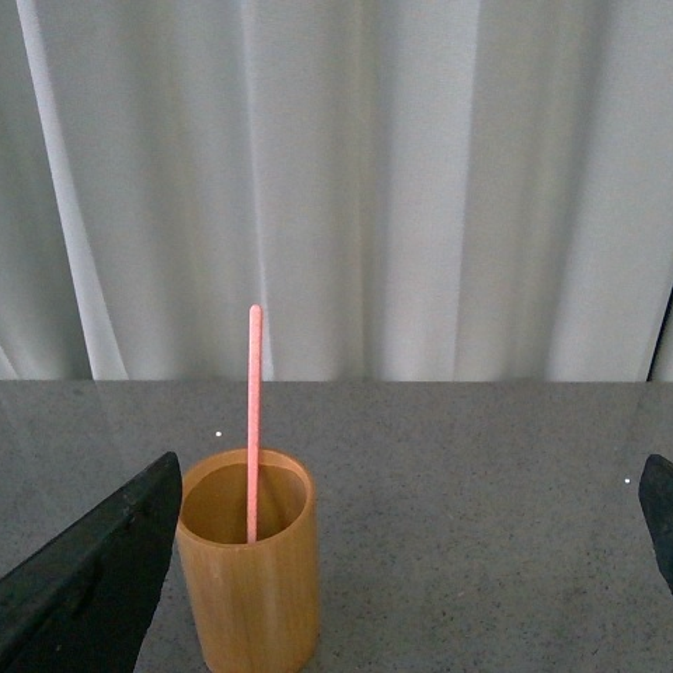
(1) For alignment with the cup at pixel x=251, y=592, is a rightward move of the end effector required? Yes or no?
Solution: No
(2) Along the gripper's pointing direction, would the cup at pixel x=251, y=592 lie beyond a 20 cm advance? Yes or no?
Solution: No
